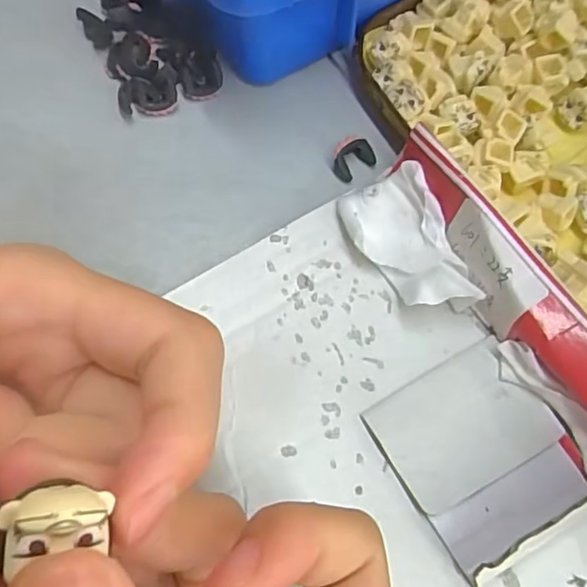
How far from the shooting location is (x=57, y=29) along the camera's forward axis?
0.24 meters

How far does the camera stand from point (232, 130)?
8.95 inches

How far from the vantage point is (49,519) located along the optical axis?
80 millimetres

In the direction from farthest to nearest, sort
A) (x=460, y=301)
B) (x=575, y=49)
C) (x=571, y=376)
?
1. (x=575, y=49)
2. (x=460, y=301)
3. (x=571, y=376)

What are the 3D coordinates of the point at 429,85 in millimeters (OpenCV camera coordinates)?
(51, -78, 219)

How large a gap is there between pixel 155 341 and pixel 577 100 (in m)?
0.19

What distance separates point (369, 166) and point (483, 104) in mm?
49

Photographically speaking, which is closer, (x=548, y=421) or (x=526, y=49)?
(x=548, y=421)

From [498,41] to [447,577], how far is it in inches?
7.63

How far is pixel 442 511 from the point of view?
17.2 centimetres

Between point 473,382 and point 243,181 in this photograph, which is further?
point 243,181

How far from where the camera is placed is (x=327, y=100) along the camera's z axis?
23.1 cm

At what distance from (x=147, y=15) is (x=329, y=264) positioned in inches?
5.09

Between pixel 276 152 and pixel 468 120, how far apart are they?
0.07 meters

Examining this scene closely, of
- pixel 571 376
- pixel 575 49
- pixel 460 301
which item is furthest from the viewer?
pixel 575 49

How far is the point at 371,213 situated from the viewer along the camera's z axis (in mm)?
204

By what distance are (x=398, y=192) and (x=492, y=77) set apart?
0.207 ft

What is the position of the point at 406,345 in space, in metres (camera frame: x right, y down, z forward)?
(0.038, 0.017, 0.194)

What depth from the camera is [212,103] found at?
0.758ft

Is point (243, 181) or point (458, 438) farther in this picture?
point (243, 181)

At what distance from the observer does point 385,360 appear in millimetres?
192

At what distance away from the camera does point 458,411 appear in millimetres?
182

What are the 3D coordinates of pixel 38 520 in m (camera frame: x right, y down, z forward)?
(-0.035, 0.031, 0.080)
